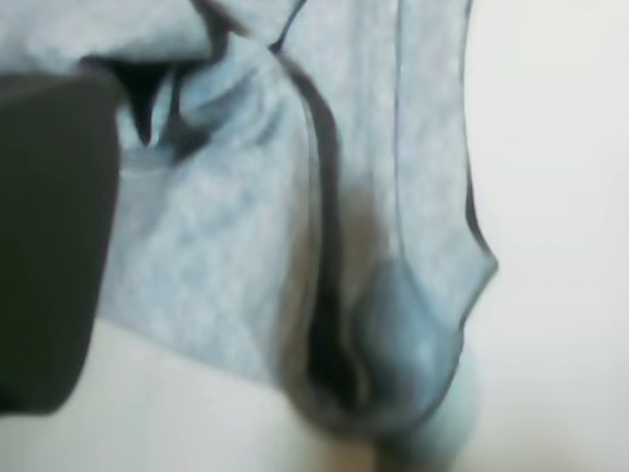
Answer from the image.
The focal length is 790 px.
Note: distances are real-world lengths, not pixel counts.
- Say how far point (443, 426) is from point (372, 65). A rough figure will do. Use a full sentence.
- Point (372, 65) lies at a distance from point (443, 426) of about 4in.
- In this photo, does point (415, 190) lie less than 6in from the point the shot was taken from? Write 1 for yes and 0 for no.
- 0
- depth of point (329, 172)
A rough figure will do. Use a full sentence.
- In this image, the depth of point (329, 172) is roughly 8in.
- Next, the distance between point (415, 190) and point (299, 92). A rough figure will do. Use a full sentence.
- distance from point (415, 190) to point (299, 92) is roughly 2in
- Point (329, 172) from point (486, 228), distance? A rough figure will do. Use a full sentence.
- The real-world distance between point (329, 172) and point (486, 228) is approximately 2in.
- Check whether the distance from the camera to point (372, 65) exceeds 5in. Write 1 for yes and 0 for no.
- 1
